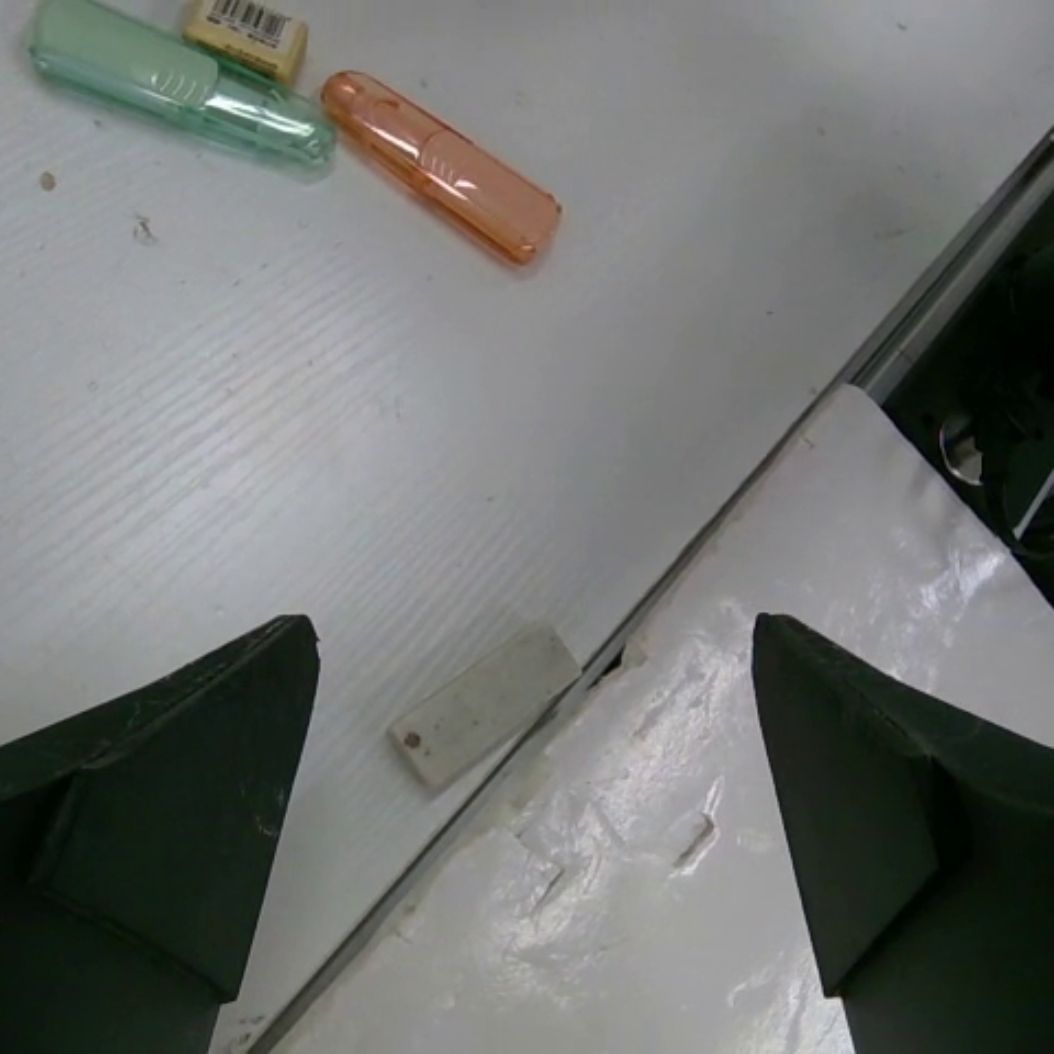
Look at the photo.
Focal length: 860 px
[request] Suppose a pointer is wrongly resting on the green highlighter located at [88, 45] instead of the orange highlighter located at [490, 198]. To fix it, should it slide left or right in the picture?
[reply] Right
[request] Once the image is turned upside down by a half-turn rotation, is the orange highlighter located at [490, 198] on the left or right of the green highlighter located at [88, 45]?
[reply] Left
